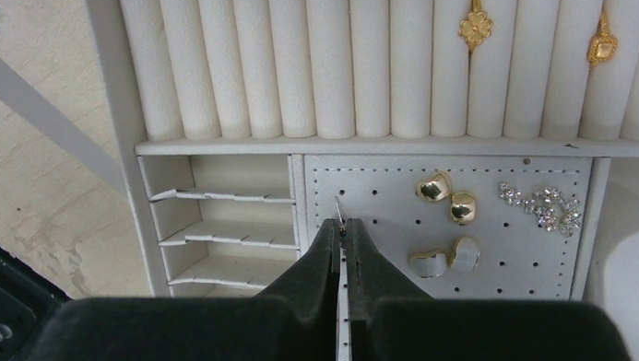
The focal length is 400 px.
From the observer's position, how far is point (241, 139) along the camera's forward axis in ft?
0.501

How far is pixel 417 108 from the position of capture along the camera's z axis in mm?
140

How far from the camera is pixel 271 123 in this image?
0.494ft

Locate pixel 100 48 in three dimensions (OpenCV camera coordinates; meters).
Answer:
(-0.074, -0.045, 0.141)

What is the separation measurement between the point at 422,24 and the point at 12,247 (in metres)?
0.317

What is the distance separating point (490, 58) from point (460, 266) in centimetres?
7.5

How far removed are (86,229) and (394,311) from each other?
295 millimetres

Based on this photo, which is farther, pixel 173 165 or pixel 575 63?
pixel 173 165

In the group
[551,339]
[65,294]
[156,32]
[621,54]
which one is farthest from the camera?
[65,294]

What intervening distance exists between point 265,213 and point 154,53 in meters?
0.079

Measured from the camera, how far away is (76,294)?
0.992ft

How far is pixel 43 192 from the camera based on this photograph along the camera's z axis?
274 millimetres

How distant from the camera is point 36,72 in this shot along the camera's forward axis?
0.242 m

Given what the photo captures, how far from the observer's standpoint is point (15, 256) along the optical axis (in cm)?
29.9

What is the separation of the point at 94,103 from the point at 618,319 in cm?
28.0

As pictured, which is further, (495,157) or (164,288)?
(164,288)

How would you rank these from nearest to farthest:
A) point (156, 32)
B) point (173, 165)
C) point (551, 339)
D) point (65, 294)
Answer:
point (551, 339) → point (156, 32) → point (173, 165) → point (65, 294)

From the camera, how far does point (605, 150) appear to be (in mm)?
126

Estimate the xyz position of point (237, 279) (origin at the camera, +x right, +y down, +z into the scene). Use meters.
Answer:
(-0.034, 0.042, 0.172)

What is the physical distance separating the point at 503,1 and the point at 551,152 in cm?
5.2

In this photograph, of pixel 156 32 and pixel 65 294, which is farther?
pixel 65 294

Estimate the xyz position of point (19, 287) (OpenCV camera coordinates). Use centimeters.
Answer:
(-21.6, 7.8, 30.2)

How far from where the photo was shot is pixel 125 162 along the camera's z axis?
153mm
